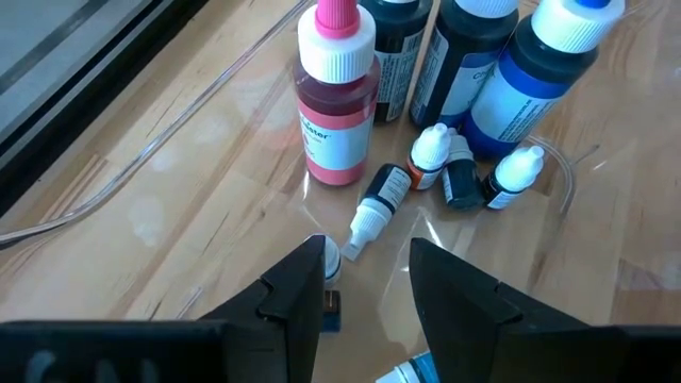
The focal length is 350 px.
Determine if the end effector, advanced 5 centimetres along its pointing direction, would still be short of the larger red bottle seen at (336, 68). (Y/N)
N.
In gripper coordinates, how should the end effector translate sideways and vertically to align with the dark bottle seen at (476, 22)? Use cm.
The in-plane displacement from the gripper axis to the dark bottle seen at (476, 22) amounts to 4.4 centimetres to the right and 7.4 centimetres up.
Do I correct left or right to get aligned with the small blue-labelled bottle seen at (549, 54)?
My answer: right.
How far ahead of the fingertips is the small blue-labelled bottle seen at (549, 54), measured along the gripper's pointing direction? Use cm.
About 4.6 centimetres along the axis.
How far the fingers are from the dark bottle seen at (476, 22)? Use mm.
104 millimetres away.
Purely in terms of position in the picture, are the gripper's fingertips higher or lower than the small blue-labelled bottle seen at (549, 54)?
The gripper's fingertips are lower in the picture.
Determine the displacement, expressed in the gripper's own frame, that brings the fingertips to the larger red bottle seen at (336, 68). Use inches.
In the end effector's own frame, reaching the larger red bottle seen at (336, 68) takes a move of 0.5 inches to the left, 2.2 inches up and 1.2 inches forward.
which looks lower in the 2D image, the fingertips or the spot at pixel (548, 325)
The spot at pixel (548, 325) is lower in the 2D image.
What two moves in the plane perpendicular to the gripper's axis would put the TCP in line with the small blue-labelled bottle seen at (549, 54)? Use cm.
It's 7.0 centimetres to the right and 6.1 centimetres up.
